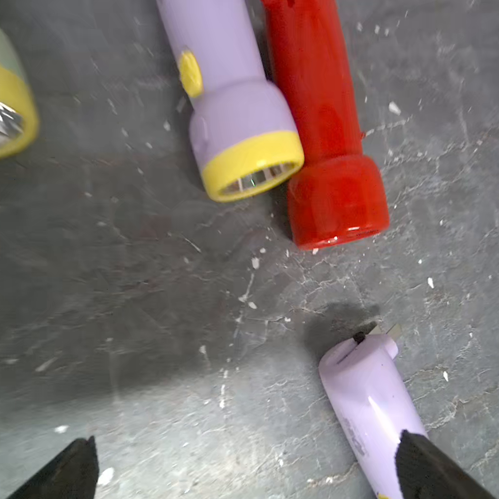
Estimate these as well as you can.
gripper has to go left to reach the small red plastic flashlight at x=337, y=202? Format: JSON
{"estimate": false}

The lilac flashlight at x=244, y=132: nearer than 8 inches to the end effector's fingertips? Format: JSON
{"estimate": true}

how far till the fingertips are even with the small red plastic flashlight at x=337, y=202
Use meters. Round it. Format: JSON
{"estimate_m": 0.08}

